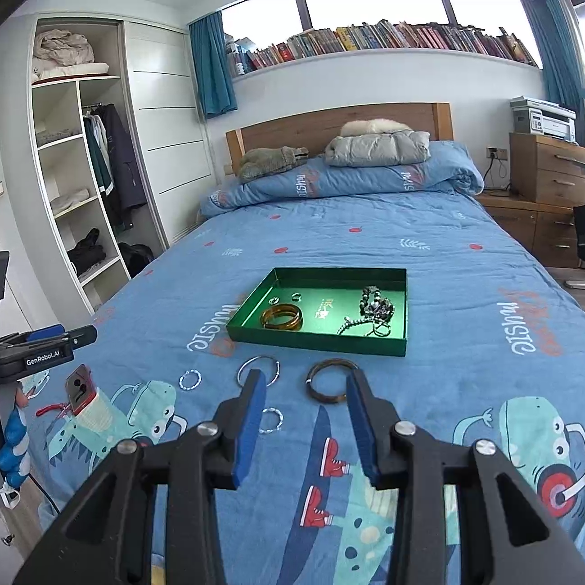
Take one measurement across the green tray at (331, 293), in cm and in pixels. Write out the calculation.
Physical size ≈ 31.1 cm
Edges: (240, 307), (407, 312)
Size in pixels = √((407 − 240)² + (312 − 307)²) = 167 px
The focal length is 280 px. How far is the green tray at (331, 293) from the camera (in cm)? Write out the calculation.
Distance = focal length × physical size ÷ size in pixels = 280 × 31.1 ÷ 167 = 52.1 cm
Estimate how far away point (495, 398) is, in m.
0.281
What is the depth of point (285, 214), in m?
1.186
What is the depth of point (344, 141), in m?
1.249
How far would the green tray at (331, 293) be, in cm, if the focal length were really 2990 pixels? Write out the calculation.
Distance = focal length × physical size ÷ size in pixels = 2990 × 31.1 ÷ 167 = 556.8 cm
